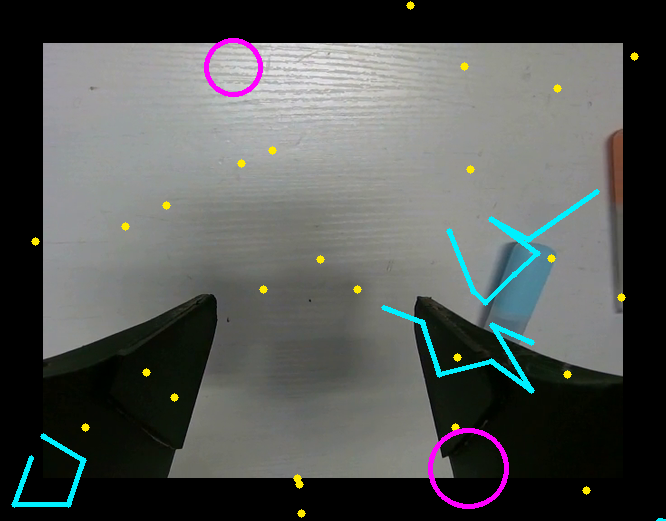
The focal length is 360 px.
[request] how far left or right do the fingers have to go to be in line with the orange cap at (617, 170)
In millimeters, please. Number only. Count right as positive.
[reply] +169
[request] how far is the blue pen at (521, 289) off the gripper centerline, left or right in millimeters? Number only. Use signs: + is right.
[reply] +117
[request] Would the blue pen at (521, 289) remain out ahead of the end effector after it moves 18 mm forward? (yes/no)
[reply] Yes
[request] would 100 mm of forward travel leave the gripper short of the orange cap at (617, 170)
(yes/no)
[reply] No
